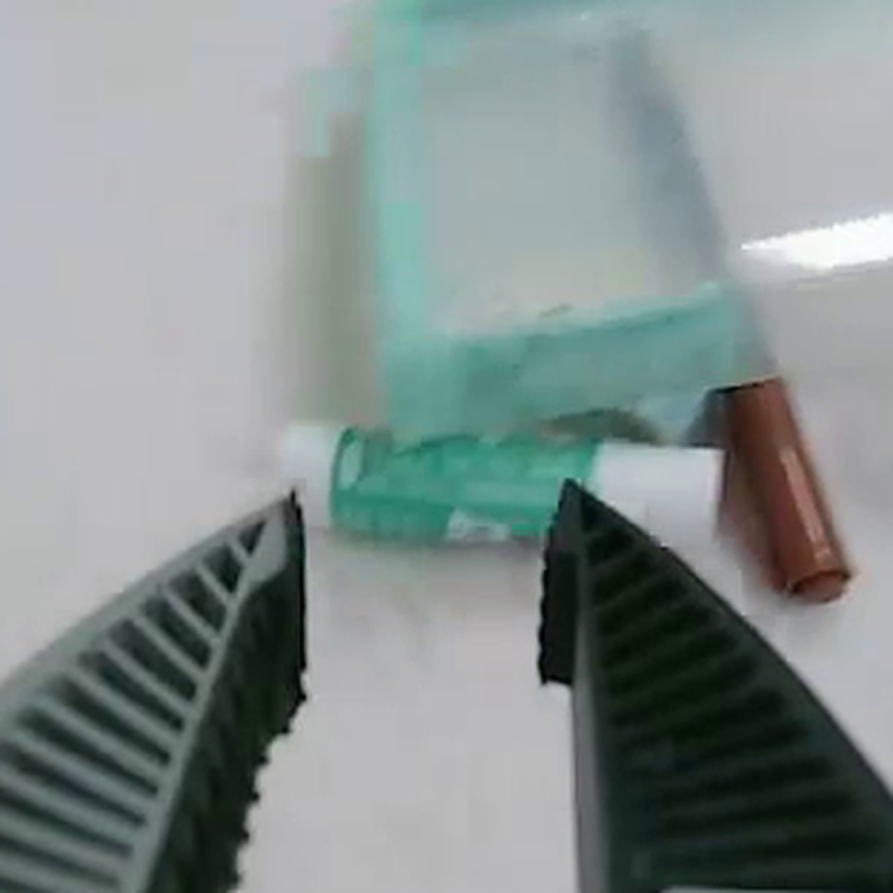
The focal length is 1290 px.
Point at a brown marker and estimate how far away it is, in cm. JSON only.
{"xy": [779, 510], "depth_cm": 22.5}
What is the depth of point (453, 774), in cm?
22.1
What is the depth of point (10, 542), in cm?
26.9
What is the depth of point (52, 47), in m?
0.358
